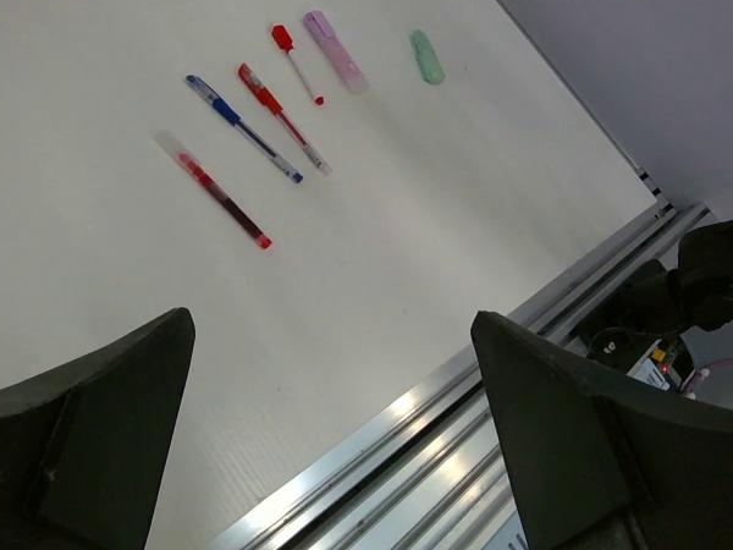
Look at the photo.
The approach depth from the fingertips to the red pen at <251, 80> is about 37.5 cm.
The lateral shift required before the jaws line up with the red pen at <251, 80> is 9.6 cm to the left.
